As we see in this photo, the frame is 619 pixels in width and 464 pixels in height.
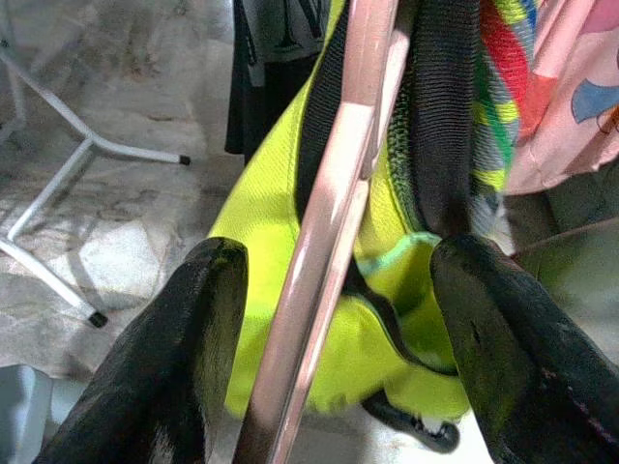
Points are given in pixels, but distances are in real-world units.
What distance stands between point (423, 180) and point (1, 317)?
100.8 centimetres

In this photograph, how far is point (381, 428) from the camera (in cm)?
73.5

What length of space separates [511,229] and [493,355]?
1.055 m

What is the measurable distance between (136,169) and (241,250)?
1.104 metres

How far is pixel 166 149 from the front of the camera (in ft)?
3.700

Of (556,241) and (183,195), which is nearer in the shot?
(556,241)

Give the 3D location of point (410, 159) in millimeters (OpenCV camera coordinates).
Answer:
(36, -26, 143)

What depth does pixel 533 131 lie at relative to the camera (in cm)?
77.3

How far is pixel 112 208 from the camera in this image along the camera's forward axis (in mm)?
1002

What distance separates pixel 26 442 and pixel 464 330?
1.851ft

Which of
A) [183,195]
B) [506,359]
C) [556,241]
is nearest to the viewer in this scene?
[506,359]

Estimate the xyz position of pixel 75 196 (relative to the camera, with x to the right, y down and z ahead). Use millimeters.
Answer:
(-617, -89, 1018)

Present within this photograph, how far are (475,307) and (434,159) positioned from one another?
7.7 centimetres

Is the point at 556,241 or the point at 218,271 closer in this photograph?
the point at 218,271

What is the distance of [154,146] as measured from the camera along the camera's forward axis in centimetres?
113.1

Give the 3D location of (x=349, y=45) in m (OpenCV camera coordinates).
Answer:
(0.009, -0.046, 0.097)

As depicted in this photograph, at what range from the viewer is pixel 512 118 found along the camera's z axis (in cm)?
14.2

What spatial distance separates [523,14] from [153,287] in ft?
2.929

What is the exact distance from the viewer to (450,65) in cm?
11.8

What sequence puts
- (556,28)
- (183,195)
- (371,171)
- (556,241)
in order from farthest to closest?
(183,195)
(556,28)
(556,241)
(371,171)

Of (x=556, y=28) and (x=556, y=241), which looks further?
(x=556, y=28)

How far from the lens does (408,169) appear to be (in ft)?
0.479

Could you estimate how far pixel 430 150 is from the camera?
13.8 cm
